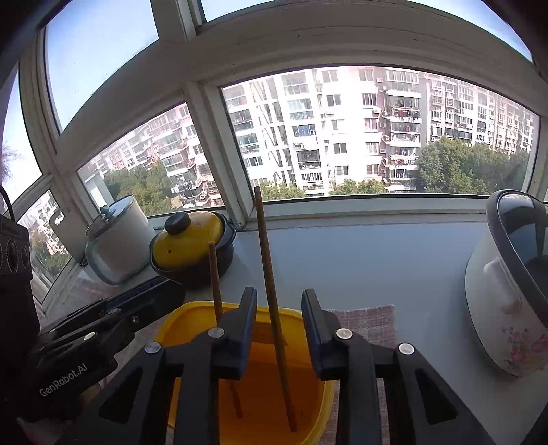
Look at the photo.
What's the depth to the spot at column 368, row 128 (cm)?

It's about 33.5 centimeters away.

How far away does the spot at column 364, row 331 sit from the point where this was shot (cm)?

The camera is 24.4 centimeters from the spot at column 364, row 331.

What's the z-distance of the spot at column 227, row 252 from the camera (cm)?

Looks like 36.6 centimeters.

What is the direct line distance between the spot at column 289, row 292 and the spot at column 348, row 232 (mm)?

Estimated: 173 millimeters.

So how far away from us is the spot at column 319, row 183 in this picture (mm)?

Somewhere near 440 millimeters.

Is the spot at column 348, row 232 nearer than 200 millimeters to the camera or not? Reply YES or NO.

NO

